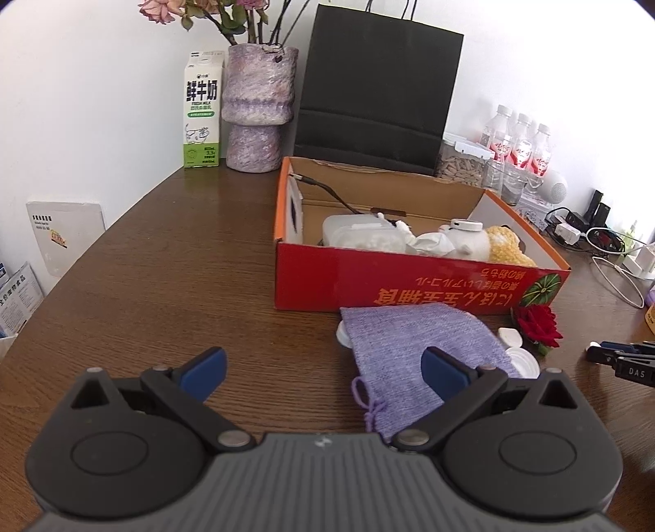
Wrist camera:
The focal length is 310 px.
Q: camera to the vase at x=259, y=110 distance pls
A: 18.1 inches
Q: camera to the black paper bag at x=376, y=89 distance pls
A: 17.5 inches
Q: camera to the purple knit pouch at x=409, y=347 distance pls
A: 8.0 inches
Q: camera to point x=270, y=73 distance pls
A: 16.7 inches
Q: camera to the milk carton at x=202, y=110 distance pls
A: 19.0 inches
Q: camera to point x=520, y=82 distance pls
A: 18.9 inches
